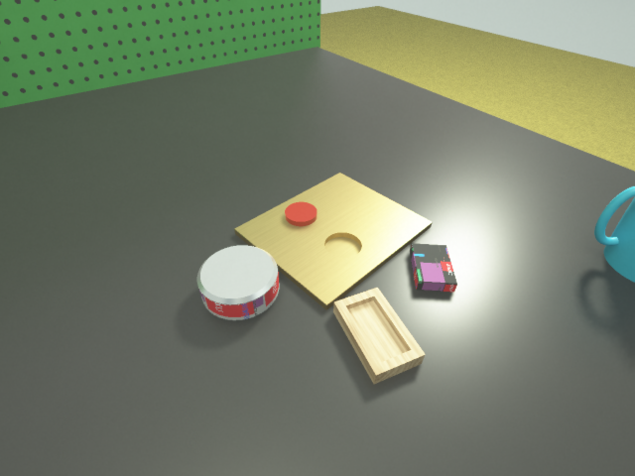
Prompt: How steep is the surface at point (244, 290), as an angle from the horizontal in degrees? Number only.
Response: 0

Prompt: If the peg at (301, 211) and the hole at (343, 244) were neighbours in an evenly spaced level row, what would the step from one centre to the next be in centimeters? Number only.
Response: 7.9

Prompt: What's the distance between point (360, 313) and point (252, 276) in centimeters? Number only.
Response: 12.0

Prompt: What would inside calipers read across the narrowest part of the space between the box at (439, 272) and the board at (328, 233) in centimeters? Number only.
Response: 0.8

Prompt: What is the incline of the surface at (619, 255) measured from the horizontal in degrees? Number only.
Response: 84

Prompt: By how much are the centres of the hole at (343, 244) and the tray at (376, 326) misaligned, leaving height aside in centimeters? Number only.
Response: 12.9

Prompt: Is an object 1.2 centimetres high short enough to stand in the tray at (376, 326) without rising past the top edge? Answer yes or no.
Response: No.

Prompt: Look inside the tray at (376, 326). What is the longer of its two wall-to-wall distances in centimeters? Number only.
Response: 6.9

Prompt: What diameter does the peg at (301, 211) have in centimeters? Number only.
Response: 4.4

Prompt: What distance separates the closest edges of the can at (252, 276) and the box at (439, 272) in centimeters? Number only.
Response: 15.5

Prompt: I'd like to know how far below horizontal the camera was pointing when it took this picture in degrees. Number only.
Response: 42

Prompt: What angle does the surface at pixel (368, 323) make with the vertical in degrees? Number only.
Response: 90

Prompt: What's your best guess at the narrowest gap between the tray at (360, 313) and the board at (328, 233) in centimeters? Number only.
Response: 0.6

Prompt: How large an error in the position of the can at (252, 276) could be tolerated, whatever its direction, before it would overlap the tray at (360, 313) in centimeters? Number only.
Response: 6.4

